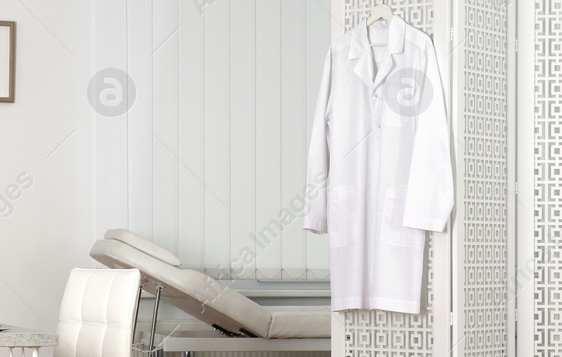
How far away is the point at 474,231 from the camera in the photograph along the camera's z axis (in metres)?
3.88

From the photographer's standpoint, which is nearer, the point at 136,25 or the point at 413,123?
the point at 413,123

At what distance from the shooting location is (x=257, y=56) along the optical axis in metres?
5.26

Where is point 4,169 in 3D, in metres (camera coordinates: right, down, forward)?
(-1.27, -0.04, 4.95)

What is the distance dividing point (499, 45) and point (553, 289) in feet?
3.06

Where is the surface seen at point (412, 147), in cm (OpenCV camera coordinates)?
(47, -11, 385)

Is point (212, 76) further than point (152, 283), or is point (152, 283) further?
point (212, 76)

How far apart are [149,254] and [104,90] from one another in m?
1.08

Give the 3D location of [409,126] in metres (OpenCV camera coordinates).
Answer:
(0.46, -0.18, 3.88)

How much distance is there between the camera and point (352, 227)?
3937 millimetres

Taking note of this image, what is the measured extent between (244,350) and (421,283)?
123cm

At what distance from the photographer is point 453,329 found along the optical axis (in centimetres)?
379

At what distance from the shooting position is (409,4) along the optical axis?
3.95m

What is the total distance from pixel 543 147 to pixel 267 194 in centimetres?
157

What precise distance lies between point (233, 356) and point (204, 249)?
533 mm

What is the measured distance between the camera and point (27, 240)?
16.2 feet

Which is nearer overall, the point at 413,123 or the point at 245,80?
the point at 413,123

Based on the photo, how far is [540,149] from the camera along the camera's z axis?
13.4 ft

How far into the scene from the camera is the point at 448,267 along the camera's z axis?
380 cm

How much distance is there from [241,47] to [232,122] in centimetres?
37

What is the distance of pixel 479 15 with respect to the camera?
3958 mm
